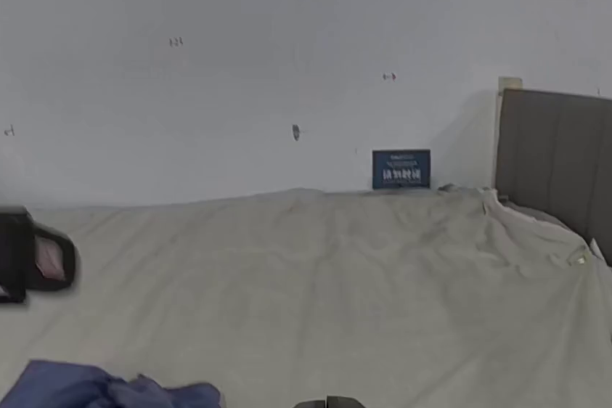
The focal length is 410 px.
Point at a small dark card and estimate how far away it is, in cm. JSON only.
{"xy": [394, 166], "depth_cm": 120.9}
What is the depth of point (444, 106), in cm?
115.9
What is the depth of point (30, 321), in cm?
51.6
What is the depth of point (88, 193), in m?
1.169
